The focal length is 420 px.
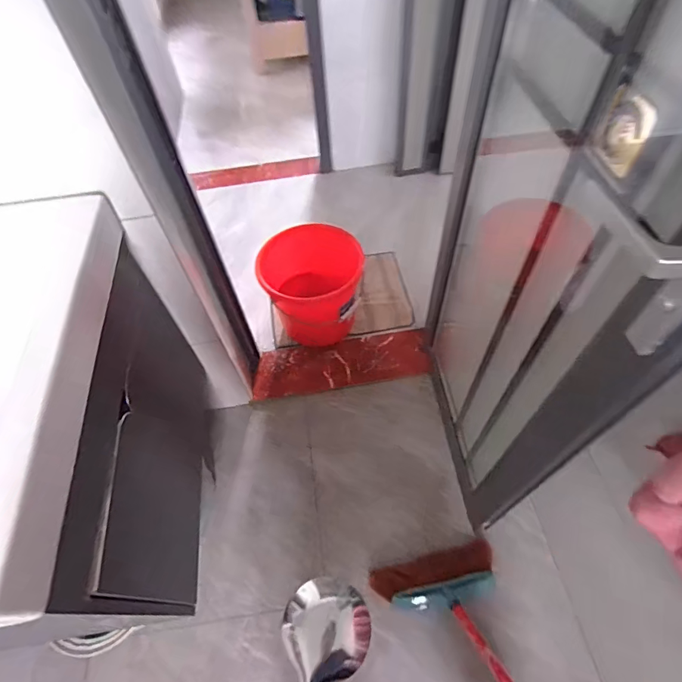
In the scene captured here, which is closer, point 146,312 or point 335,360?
point 146,312

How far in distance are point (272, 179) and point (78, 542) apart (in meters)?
1.93

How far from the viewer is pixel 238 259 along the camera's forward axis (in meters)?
1.74

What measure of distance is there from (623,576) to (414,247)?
116.8 centimetres

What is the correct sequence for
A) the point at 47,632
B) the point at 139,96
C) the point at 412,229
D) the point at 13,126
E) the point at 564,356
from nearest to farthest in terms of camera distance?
the point at 564,356
the point at 139,96
the point at 47,632
the point at 13,126
the point at 412,229

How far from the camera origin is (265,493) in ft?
3.97

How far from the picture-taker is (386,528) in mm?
1133

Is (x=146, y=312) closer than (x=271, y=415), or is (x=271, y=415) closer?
(x=146, y=312)

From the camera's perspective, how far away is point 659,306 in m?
0.37

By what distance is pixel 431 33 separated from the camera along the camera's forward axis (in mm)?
1541

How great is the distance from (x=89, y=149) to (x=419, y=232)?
1.15 m

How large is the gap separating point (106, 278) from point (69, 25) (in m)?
0.34

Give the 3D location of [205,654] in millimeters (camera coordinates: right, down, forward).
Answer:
(-325, 752, 998)

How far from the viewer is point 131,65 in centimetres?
69.0

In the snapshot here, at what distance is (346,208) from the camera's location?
1.87 m

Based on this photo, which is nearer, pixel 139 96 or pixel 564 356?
pixel 564 356

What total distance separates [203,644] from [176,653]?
0.212 ft

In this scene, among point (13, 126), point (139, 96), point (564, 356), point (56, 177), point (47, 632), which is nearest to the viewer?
point (564, 356)

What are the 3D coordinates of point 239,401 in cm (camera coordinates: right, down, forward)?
(-32.2, 19.2, 132.1)

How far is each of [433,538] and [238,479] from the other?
57.7 centimetres

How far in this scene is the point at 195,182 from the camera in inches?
83.28

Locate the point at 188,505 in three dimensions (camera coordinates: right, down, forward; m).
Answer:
(-0.320, 0.344, 0.872)

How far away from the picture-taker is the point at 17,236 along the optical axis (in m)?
0.71
